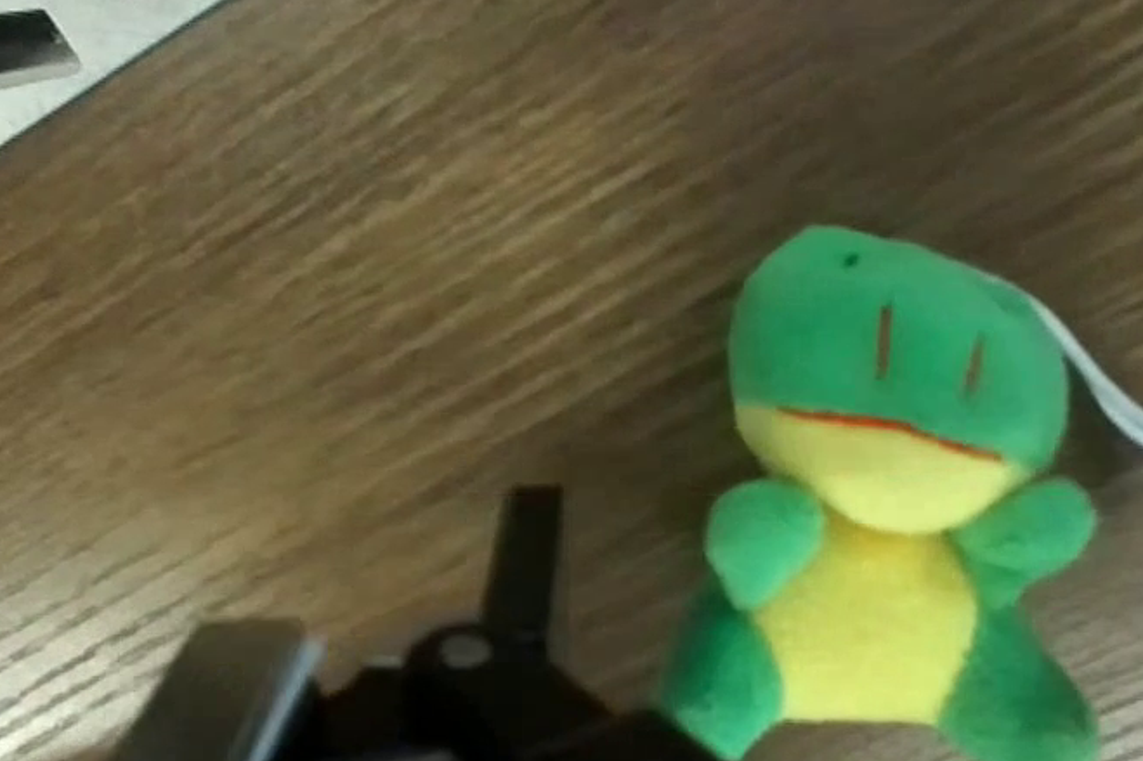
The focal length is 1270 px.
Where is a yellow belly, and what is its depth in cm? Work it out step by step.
Location: (873, 617)
Opposite edges: (753, 615), (975, 619)
Span in the image = √((975 − 753)² + (619 − 615)²) = 222 px
True span ≈ 2.7 cm
Distance from the camera = focal length × true span ÷ span in the image = 1270 × 2.7 ÷ 222 = 15.4 cm
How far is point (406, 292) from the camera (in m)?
0.165
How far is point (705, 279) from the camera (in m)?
0.163
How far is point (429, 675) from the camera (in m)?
0.117
